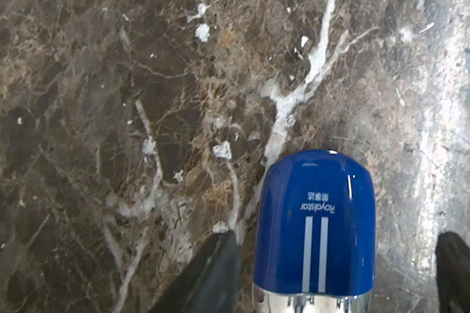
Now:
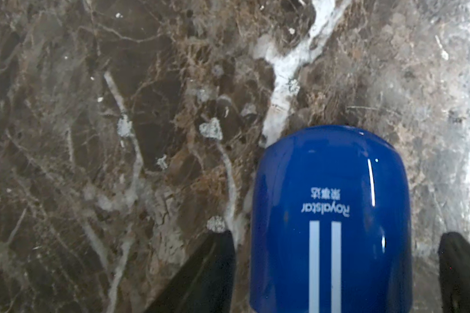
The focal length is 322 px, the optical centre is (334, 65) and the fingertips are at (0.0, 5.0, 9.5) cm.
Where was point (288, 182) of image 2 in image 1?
[290, 187]
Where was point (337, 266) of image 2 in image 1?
[324, 250]
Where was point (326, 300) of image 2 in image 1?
[315, 275]
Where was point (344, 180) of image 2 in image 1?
[331, 187]
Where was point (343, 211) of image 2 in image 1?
[330, 209]
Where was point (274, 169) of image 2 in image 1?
[278, 178]
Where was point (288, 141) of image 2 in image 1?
[288, 160]
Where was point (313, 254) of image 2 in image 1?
[307, 241]
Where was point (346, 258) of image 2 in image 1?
[331, 245]
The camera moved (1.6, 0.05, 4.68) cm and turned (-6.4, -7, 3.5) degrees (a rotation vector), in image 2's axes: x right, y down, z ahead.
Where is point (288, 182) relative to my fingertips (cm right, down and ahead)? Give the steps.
Same point in image 1: (290, 187)
Lens distortion: small
With the camera's turn undone = (290, 187) rotated by (6.4, 7, -3.5) degrees = (337, 148)
Disparity in x = 337 − 288 = 49 px
Pixels from centre = 337 − 334 = 3 px
Depth = (focal length × move right − pixels from centre × move ahead) ÷ disparity = (322 × 1.6 − 3 × 4.68) ÷ 49 = (515.2 − 14.04) ÷ 49 = 501.16 ÷ 49 = 10.2 cm
Right of the camera ≈ -1.5 cm
Down from the camera ≈ 3.5 cm
Offset = (right, down, depth) − fingertips = (-1.5, 3.5, 10.2) − (0.0, 5.0, 9.5) = (-1.5, -1.5, 0.7) cm
Would closing now pinch that exact spot? maybe
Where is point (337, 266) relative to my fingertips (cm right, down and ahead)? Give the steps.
Same point in image 1: (324, 250)
Lens distortion: small
With the camera's turn undone = (324, 250) rotated by (6.4, 7, -3.5) degrees = (373, 205)
Disparity in y = 205 − 266 = -61 px
Pixels from centre = 205 − 65 = 140 px
Depth = (focal length × move down − pixels from centre × move ahead) ÷ disparity = (322 × 0.05 − 140 × 4.68) ÷ (-61) = (16.1 − 655.2) ÷ (-61) = -639.1 ÷ (-61) = 10.5 cm
Right of the camera ≈ 0.1 cm
Down from the camera ≈ 6.2 cm
Offset = (right, down, depth) − fingertips = (0.1, 6.2, 10.5) − (0.0, 5.0, 9.5) = (0.1, 1.2, 1.0) cm
Would closing now pinch that exact spot? maybe
